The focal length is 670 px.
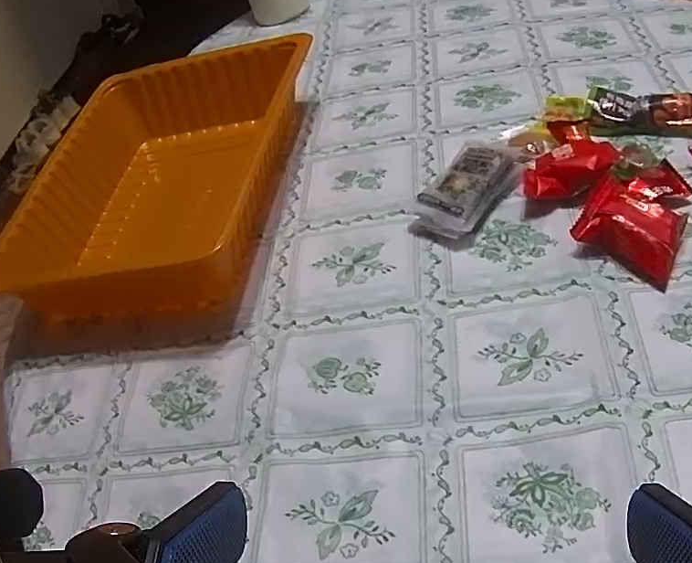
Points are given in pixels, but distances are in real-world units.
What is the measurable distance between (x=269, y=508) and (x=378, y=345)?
0.111m

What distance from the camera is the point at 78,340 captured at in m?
0.462

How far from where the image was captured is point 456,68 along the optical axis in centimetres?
58.0

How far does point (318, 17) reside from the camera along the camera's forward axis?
72.8cm

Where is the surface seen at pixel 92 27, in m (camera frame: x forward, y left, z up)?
(2.954, 1.233, 1.208)

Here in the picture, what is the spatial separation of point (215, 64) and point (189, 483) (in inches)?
14.63

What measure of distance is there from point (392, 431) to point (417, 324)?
7.2 cm

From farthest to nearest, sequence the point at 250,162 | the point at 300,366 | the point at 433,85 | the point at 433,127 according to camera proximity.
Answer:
the point at 433,85 → the point at 433,127 → the point at 250,162 → the point at 300,366

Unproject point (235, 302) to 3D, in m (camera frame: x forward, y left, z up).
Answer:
(0.442, 0.072, -0.013)

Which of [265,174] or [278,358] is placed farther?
[265,174]

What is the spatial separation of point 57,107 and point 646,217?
261.1 centimetres

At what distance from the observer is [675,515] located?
0.102 meters

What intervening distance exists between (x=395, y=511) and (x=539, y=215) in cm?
21.3

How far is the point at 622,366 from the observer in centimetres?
32.7

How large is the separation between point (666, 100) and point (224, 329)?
0.343 metres

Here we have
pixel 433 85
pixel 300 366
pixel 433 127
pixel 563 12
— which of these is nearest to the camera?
pixel 300 366

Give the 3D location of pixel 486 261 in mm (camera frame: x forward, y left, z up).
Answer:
(407, -84, 12)

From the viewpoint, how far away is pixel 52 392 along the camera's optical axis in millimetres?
433

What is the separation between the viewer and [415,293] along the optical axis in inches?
15.90

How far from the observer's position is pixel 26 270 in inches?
18.65

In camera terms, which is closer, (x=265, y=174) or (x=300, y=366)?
(x=300, y=366)

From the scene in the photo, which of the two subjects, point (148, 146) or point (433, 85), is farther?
point (148, 146)

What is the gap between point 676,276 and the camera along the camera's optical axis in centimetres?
35.9
